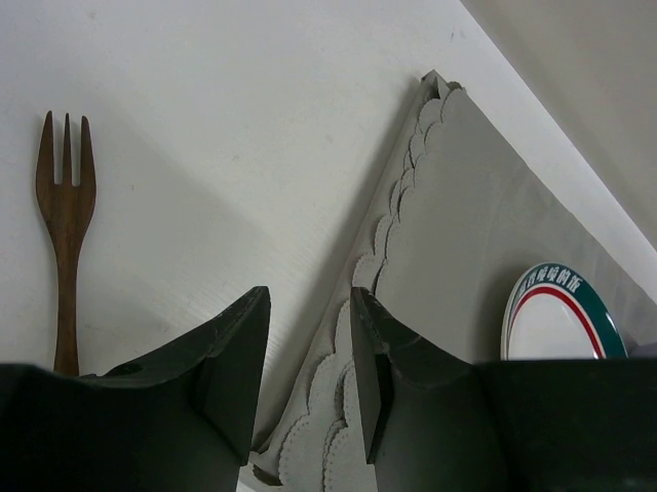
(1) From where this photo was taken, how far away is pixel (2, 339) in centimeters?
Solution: Approx. 15.9 centimeters
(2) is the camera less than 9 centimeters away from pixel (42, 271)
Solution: No
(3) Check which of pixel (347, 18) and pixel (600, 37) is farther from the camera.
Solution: Pixel (600, 37)
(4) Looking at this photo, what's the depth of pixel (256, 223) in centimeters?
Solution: Approx. 23.4 centimeters
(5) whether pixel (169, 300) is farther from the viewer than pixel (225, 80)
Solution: No
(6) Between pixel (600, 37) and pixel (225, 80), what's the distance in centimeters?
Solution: Approx. 43.5 centimeters
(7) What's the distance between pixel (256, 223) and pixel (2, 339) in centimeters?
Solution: Approx. 12.7 centimeters
